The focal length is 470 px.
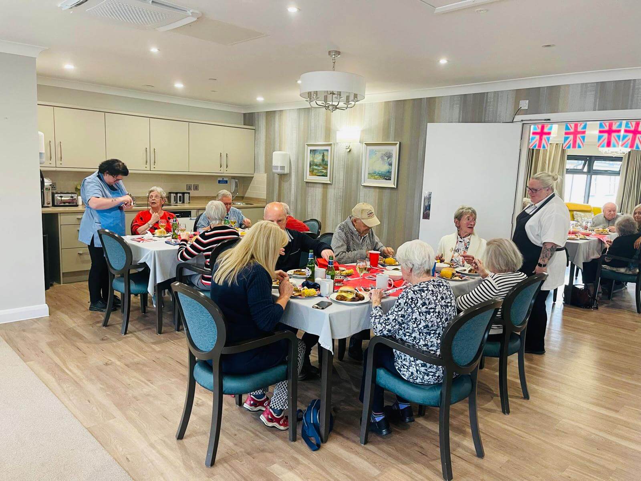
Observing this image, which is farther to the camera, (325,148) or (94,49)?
(325,148)

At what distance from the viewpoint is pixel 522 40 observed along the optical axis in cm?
370

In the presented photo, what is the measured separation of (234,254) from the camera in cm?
243

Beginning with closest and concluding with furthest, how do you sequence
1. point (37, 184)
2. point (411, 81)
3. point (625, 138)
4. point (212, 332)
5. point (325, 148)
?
point (212, 332), point (37, 184), point (411, 81), point (325, 148), point (625, 138)

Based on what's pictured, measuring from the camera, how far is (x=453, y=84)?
18.4ft

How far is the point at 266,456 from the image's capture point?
98.3 inches

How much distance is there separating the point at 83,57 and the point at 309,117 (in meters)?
3.44

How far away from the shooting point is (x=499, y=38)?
145 inches

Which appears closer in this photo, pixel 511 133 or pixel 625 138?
pixel 511 133

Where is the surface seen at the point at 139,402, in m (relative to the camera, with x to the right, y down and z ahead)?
(-1.16, 1.04, 3.02)

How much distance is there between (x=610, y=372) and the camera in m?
3.74

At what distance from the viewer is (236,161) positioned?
8273 millimetres

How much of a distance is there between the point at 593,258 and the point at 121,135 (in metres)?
6.57

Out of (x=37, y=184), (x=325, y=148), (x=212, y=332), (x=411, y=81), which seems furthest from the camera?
(x=325, y=148)

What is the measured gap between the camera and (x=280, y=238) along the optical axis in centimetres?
249

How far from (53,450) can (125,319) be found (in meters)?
1.77

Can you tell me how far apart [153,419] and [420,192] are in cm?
442

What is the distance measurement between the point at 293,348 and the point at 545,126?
857 cm

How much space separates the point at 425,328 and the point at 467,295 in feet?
2.72

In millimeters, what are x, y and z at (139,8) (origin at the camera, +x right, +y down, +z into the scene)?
(-1215, -1559, 3164)

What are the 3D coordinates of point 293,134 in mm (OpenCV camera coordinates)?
(-438, -1750, 7754)

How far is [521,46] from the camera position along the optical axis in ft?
12.7

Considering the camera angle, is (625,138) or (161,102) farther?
(625,138)
